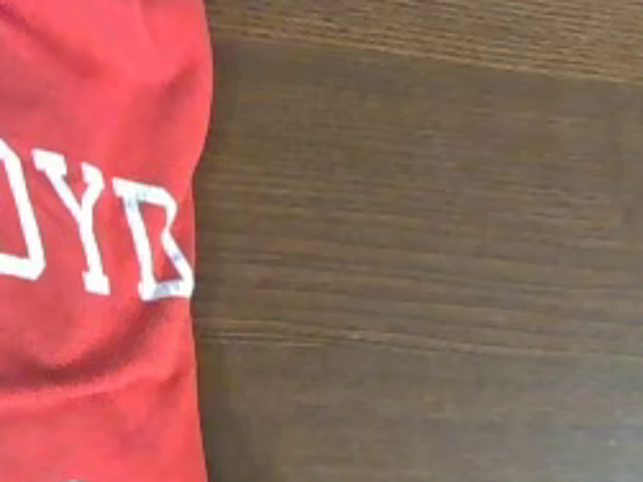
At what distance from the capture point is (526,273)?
30.1cm

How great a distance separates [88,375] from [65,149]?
0.223ft

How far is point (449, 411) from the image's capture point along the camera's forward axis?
29.8cm

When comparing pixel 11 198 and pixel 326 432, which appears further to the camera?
pixel 326 432

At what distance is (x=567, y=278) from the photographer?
11.86 inches

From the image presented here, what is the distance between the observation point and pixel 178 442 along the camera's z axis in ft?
0.899

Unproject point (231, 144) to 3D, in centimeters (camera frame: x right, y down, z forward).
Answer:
(-3.0, -3.3, 29.7)

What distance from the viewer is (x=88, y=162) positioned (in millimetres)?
266

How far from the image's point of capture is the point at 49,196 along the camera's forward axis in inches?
10.33

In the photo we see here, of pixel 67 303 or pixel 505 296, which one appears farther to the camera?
pixel 505 296

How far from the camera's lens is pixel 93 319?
266 mm

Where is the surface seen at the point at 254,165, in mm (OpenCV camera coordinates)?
(-22, -26, 297)

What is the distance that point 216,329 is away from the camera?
295 mm

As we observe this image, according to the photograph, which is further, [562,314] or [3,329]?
[562,314]

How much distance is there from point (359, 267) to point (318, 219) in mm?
22

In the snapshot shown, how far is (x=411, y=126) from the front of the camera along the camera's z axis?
30.0 cm

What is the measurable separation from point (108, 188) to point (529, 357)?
15.5 cm

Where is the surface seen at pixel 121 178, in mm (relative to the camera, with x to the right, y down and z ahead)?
(-60, -19, 270)

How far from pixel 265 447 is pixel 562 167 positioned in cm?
14.8

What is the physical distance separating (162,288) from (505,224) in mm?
122
